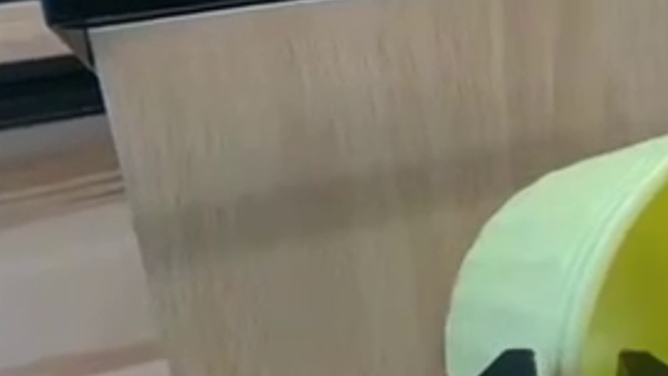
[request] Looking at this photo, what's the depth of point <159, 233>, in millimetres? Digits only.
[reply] 188
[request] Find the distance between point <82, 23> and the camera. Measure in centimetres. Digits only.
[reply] 16.9
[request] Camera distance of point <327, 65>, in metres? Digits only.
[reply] 0.194
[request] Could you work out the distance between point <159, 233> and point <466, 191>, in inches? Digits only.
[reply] 2.8
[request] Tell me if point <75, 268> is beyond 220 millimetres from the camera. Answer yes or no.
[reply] Yes
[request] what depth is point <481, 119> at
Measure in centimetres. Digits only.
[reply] 19.5
